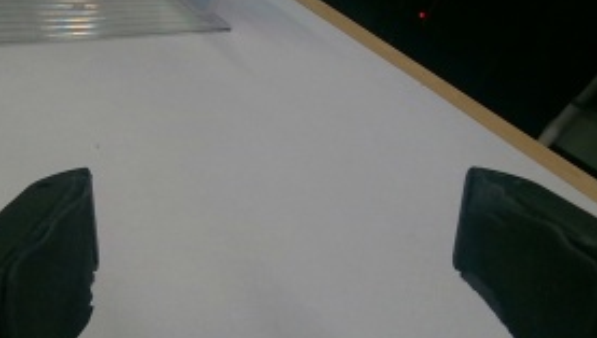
Input: I'm trying to tell which is farther from the camera, pixel (x=164, y=257) or the bin @ (x=48, y=7).
Output: bin @ (x=48, y=7)
Input: Is pixel (x=311, y=108) at less than 10in from the camera? Answer yes or no.
Output: No
Input: which one is more distant pixel (x=589, y=240) or pixel (x=42, y=46)
Output: pixel (x=42, y=46)
Input: For pixel (x=436, y=313) and pixel (x=65, y=242), which is farther from the camera?
Output: pixel (x=436, y=313)
Input: the depth at pixel (x=156, y=216) (inches)? Number only.
Output: 8.7
